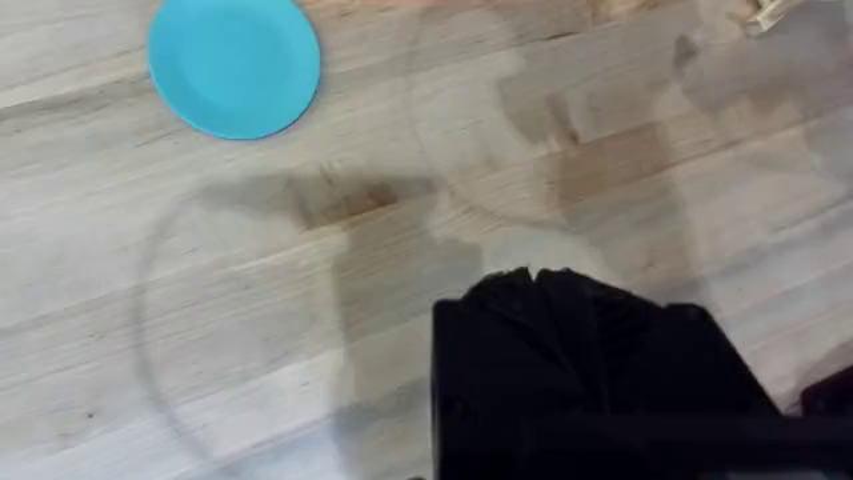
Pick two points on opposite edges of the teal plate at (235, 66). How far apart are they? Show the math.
Actual size: about 11.3 cm
Opposite edges: (149, 70), (319, 70)
Apparent size = 319 - 149 = 170 px
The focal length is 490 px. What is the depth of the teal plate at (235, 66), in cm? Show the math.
Depth = focal length * actual size / apparent size = 490 * 11.3 / 170 = 32.6 cm
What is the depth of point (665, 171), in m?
0.428
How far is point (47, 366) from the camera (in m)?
0.328
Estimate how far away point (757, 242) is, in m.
0.451
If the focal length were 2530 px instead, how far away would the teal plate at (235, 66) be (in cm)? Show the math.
Depth = focal length * actual size / apparent size = 2530 * 11.3 / 170 = 168.2 cm
